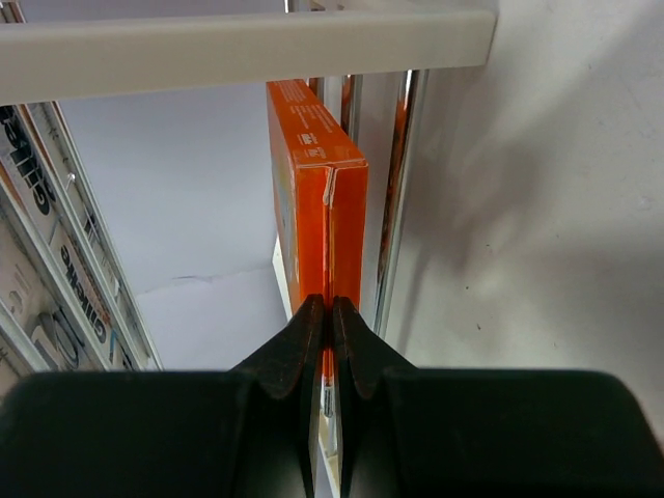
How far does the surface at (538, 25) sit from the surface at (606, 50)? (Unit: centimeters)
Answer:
2.5
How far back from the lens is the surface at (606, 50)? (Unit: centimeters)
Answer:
10.5
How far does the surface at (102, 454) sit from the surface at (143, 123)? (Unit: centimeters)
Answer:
40.8
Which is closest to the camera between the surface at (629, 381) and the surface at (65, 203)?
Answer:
surface at (629, 381)
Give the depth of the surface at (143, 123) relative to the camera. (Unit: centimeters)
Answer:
38.1
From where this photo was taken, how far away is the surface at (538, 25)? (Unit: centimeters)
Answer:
12.3
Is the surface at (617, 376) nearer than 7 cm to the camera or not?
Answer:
nope
